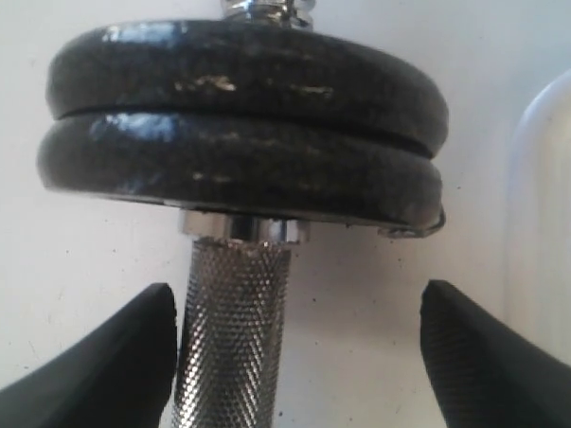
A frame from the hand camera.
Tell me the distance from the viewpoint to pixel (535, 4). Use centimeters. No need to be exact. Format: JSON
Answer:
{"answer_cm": 14}
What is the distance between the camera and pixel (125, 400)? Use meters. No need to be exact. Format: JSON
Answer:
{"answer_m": 0.09}
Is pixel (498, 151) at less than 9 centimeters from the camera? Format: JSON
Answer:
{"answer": false}
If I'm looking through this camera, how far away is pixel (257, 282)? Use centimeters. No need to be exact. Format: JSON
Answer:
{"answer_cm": 9}
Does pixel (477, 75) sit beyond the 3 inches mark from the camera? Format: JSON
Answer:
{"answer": true}
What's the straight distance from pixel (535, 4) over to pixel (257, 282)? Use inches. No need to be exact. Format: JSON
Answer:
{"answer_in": 5}
